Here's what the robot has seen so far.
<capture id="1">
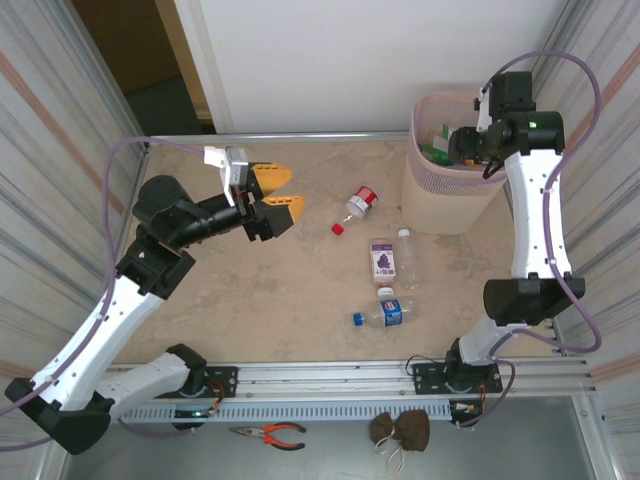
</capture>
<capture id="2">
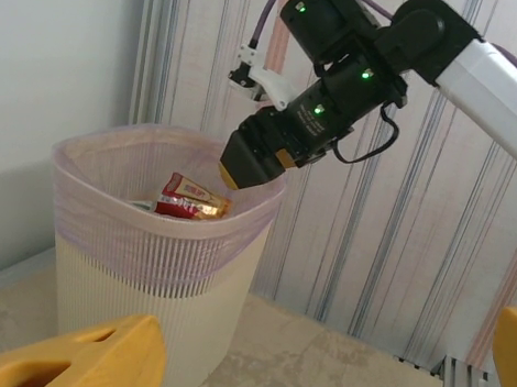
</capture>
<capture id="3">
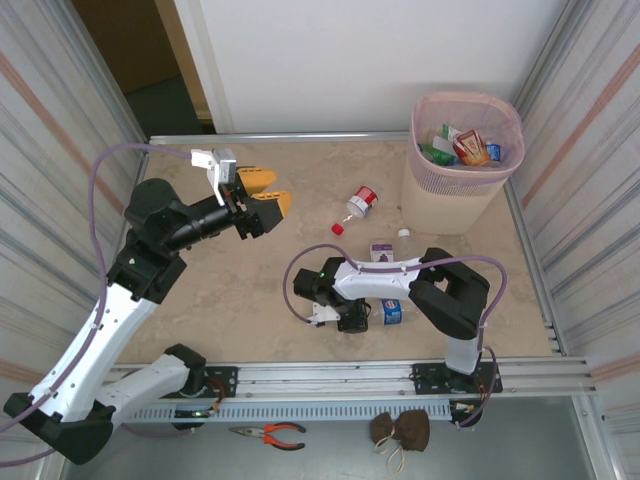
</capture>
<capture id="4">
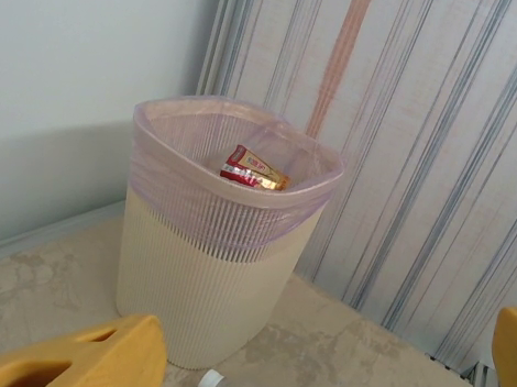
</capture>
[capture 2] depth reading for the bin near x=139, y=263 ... 18 in.
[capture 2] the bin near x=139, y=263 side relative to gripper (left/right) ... Left.
